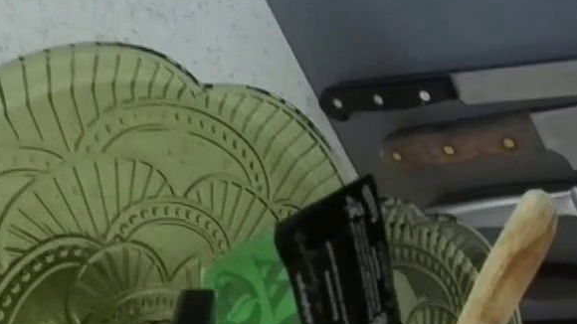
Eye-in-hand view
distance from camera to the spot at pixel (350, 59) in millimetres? 507 mm.
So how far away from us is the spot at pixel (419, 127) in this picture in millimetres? 493 mm.
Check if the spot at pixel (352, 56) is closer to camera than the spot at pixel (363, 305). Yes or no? No.
